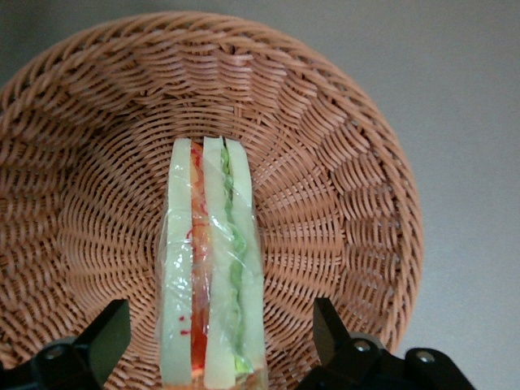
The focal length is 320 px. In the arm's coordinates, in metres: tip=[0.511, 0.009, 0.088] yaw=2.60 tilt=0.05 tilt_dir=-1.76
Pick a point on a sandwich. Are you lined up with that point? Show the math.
Sandwich: pixel (211, 268)
Where the gripper would land: (238, 299)
Offset right in the picture ≈ -0.012 m
Offset up in the picture ≈ 0.020 m
Picture right, in the arm's axes = (cos(yaw), sin(yaw)) = (cos(2.60), sin(2.60)) = (-0.857, 0.516)
Picture up, in the arm's axes = (-sin(yaw), cos(yaw)) = (-0.516, -0.857)
Move = offset right * picture right + offset up * picture up = -0.012 * (-0.857, 0.516) + 0.020 * (-0.516, -0.857) = (0.000, -0.023) m
New position = tip + move = (0.511, 0.009) + (0.000, -0.023) = (0.511, -0.014) m
Length of the move = sqrt(0.000^2 + (-0.023)^2) = 0.023 m
Lined up (within 0.02 m)? 0.023 >= 0.02, so no
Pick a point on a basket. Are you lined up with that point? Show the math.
Basket: pixel (341, 203)
Where the gripper would land: (238, 299)
Offset right in the picture ≈ 0.069 m
Offset up in the picture ≈ 0.040 m
Picture right, in the arm's axes = (cos(yaw), sin(yaw)) = (cos(2.60), sin(2.60)) = (-0.857, 0.516)
Picture up, in the arm's axes = (-sin(yaw), cos(yaw)) = (-0.516, -0.857)
Move = offset right * picture right + offset up * picture up = 0.069 * (-0.857, 0.516) + 0.040 * (-0.516, -0.857) = (-0.080, 0.001) m
New position = tip + move = (0.511, 0.009) + (-0.080, 0.001) = (0.431, 0.010) m
Length of the move = sqrt((-0.080)^2 + 0.001^2) = 0.080 m
Lined up (within 0.02 m)? 0.080 >= 0.02, so no
